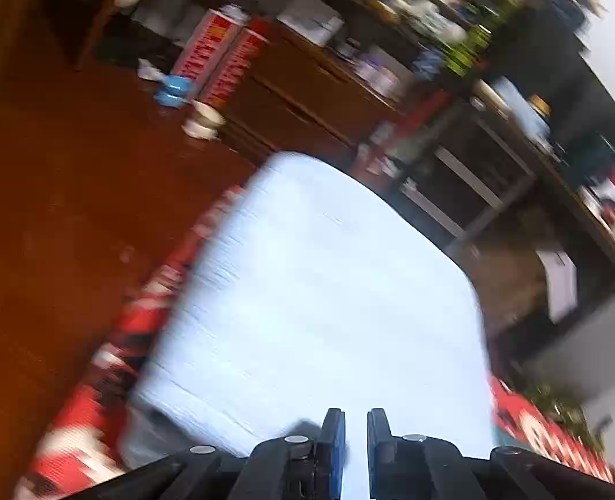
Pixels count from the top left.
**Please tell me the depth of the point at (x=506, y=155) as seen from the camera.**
about 1.66 metres

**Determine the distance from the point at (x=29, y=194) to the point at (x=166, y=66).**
about 1.06 metres

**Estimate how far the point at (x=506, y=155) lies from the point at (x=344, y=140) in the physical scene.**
about 0.69 metres

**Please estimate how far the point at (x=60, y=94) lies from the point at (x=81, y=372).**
about 1.01 metres

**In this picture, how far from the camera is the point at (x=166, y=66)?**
about 1.71 metres

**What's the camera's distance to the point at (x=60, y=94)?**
about 1.22 metres

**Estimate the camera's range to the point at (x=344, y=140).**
about 1.58 metres

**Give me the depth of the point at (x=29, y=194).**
about 0.88 metres

